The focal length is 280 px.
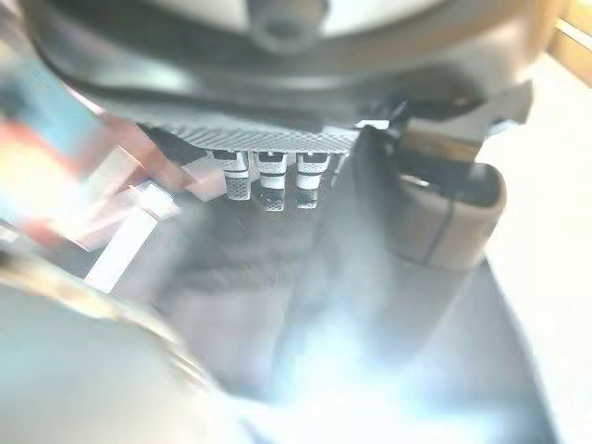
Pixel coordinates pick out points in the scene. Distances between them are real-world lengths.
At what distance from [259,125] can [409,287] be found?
51 mm

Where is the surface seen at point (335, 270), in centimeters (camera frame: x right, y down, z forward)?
(0.6, 0.8, 6.7)

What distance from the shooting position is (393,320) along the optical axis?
0.067m

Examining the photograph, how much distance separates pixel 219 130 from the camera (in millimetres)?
75

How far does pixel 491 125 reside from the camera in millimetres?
52

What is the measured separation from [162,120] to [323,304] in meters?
0.061

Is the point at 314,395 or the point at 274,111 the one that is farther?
the point at 314,395

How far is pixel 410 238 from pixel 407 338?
3.0 centimetres

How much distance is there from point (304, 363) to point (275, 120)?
70 millimetres

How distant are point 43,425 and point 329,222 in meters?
0.142

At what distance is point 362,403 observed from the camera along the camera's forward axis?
88 mm

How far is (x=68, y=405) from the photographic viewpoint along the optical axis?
171 mm

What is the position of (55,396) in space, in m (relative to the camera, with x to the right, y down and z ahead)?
(-0.149, 0.095, 0.166)

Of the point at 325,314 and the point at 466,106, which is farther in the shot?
the point at 325,314

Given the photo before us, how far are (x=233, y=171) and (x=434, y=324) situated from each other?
13.4 cm

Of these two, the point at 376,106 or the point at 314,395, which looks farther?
the point at 314,395

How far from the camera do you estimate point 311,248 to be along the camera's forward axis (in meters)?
0.071

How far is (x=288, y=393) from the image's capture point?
0.315 feet

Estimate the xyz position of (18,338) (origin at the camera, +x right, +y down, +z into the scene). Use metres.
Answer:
(-0.179, 0.063, 0.173)

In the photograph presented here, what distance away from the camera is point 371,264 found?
0.200ft

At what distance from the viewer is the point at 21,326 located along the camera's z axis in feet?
0.604
